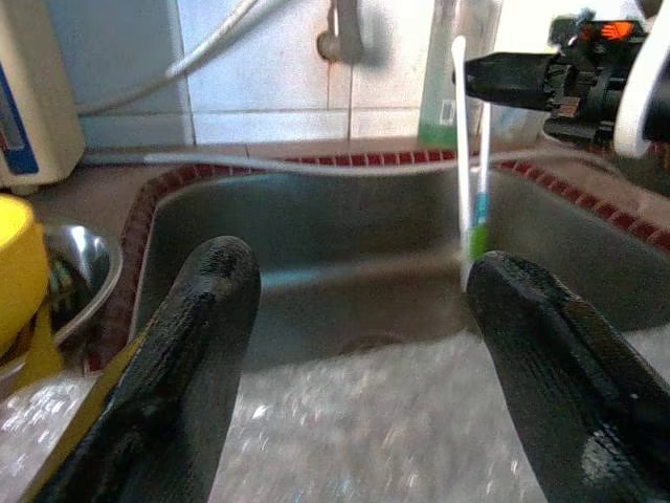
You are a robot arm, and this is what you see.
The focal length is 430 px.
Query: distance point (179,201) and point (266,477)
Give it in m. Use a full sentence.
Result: Taking depth into account, point (179,201) and point (266,477) are 0.329 meters apart.
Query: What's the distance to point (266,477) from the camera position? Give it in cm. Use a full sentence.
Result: In camera coordinates, point (266,477) has a depth of 11.4 centimeters.
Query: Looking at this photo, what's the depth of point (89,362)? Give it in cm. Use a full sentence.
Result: Point (89,362) appears at a camera distance of 19.6 centimeters.
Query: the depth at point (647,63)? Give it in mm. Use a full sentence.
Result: Point (647,63) is at a depth of 189 millimeters.
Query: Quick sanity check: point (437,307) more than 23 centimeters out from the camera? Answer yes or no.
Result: yes
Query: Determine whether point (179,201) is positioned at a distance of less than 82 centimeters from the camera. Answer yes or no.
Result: yes
